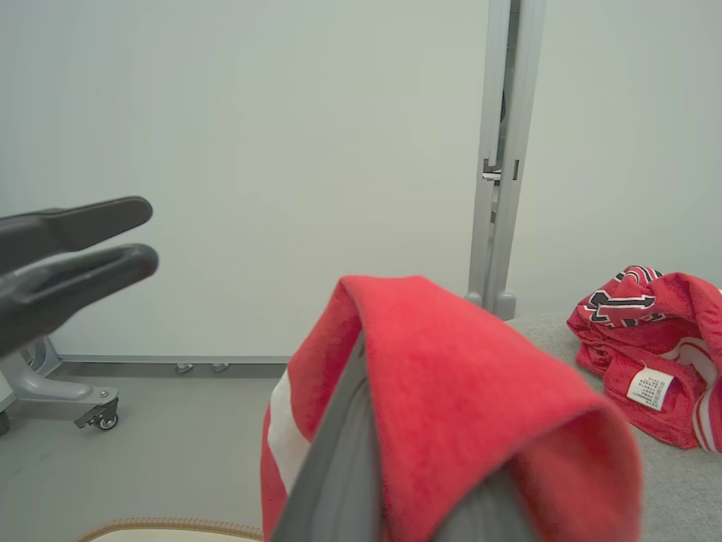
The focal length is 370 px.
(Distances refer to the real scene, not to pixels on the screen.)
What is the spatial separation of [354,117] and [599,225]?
48.8 cm

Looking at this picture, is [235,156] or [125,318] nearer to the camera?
[235,156]

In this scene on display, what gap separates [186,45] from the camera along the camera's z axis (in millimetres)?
597

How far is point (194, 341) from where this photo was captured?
84.2 centimetres

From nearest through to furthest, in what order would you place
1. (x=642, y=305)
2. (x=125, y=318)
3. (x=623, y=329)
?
(x=642, y=305), (x=623, y=329), (x=125, y=318)

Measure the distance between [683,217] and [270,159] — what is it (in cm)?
76.5

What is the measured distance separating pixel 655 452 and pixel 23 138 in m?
1.002

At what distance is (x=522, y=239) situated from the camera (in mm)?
678

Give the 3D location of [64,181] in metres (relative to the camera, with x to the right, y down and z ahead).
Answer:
(-0.549, -0.166, 0.709)

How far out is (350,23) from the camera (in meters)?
0.564

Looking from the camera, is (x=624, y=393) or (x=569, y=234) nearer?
(x=624, y=393)

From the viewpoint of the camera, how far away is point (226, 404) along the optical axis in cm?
82.3

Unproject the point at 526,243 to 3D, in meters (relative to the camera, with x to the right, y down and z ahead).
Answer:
(0.318, -0.052, 0.680)

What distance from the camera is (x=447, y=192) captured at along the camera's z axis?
0.657 m

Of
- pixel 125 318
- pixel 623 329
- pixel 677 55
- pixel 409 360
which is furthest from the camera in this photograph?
pixel 125 318

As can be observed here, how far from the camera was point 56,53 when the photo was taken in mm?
616

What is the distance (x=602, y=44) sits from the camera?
537 millimetres

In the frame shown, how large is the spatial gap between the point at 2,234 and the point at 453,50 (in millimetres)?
612

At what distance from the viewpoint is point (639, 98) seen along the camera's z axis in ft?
1.834

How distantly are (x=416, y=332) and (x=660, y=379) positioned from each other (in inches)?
11.80

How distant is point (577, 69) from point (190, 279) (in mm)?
802

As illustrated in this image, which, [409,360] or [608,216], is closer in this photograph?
[409,360]

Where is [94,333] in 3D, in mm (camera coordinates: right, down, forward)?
(-592, 140, 854)
